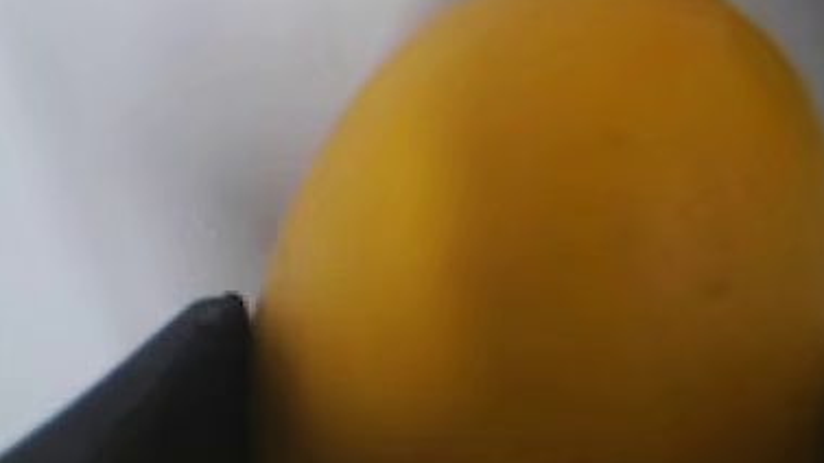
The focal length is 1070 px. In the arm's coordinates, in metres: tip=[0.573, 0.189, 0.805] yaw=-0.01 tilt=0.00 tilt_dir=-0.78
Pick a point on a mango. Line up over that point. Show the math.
Mango: pixel (556, 333)
Going straight down, the gripper lands at: (546, 412)
Error right in the image ~ 0.001 m
Error up in the image ~ 0.024 m
Image right, in the arm's axes = (cos(yaw), sin(yaw)) = (cos(-0.01), sin(-0.01)) = (1.000, -0.010)
Image up, in the arm's axes = (-sin(yaw), cos(yaw)) = (0.010, 1.000)
Move = error right * image right + error up * image up = 0.001 * (1.000, -0.010) + 0.024 * (0.010, 1.000) = (0.001, 0.024) m
Goal = tip + move = (0.573, 0.189) + (0.001, 0.024) = (0.574, 0.213) m
Distance to move = sqrt(0.001**2 + 0.024**2) = 0.024 m
Lined up before moving (within 0.02 m)? 0.024 >= 0.02, so no
